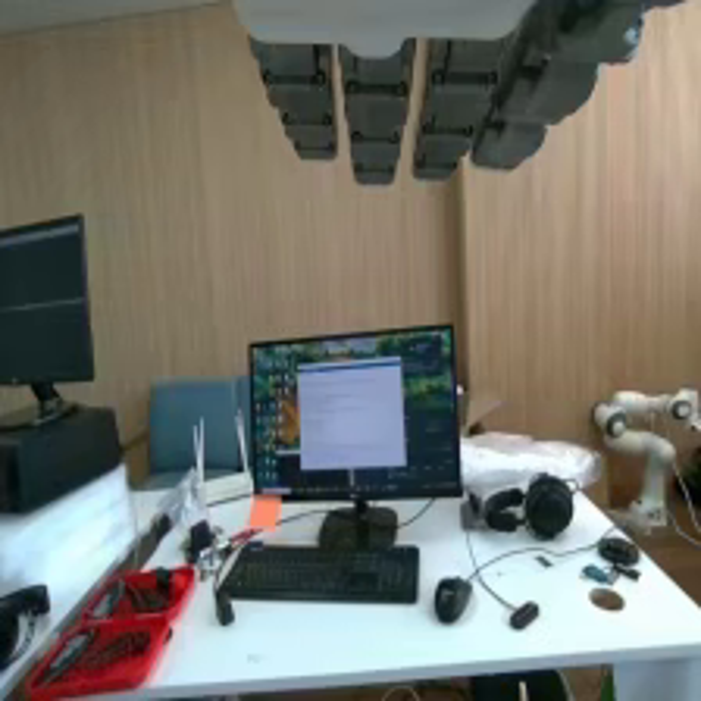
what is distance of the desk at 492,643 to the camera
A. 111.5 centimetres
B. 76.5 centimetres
B
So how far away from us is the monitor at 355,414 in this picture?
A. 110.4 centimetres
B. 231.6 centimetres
A
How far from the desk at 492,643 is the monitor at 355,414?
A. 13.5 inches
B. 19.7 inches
B
